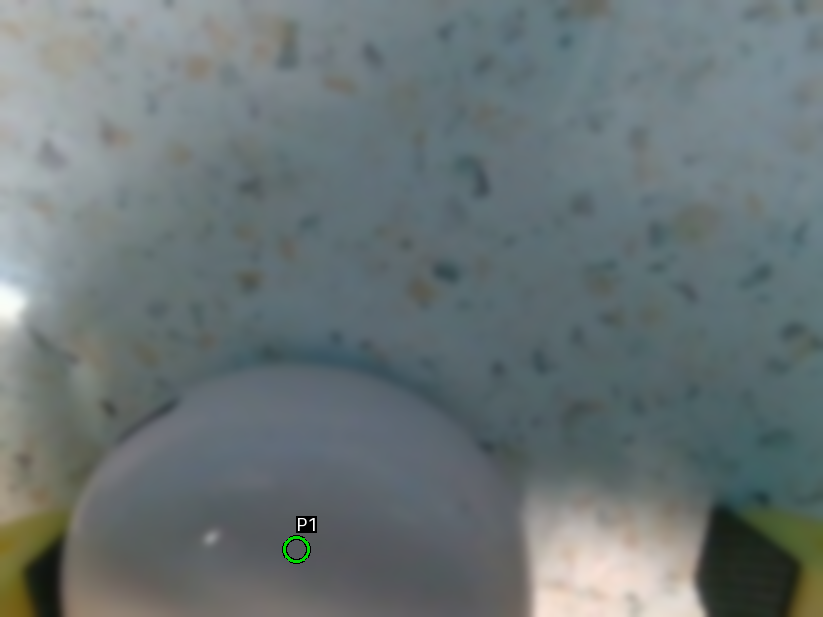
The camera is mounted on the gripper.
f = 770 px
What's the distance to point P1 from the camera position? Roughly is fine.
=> 0.07 m
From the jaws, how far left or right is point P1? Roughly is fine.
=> Left: 0.01 m
